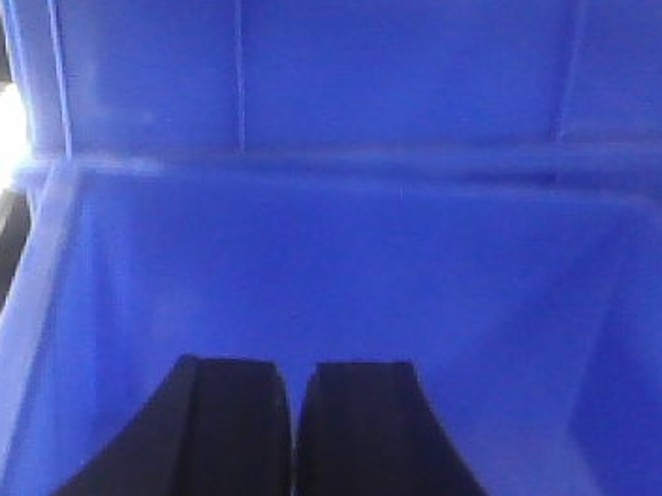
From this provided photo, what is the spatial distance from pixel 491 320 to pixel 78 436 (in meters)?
0.25

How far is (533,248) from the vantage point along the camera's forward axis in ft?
1.81

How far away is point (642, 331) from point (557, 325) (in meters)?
0.06

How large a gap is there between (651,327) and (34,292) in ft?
1.08

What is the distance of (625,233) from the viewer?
0.55 m

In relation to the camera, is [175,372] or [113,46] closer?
[175,372]

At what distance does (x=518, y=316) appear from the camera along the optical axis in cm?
57.2

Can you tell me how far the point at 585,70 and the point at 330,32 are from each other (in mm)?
150

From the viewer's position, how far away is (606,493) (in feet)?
1.85

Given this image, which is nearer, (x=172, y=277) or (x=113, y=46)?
(x=113, y=46)

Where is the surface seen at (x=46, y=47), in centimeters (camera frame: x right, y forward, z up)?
(-15.4, 48.9, 10.8)

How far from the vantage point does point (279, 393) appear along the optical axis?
0.373 ft

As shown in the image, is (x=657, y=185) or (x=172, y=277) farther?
(x=657, y=185)

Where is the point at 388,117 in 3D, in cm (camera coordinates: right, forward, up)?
(3.3, 53.3, 7.5)

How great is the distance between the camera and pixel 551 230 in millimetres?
547

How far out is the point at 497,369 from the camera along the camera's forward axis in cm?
58.7

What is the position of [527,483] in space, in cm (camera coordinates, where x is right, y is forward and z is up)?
(11.5, 57.0, -14.0)

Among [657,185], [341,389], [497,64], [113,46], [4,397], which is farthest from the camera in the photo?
[657,185]

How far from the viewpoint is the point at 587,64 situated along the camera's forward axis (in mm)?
534

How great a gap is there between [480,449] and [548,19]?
263 millimetres

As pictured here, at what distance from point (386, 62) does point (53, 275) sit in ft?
0.73

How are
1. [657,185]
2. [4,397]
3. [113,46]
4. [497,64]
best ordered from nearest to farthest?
[4,397] < [113,46] < [497,64] < [657,185]

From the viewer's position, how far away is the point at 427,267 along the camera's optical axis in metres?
0.55
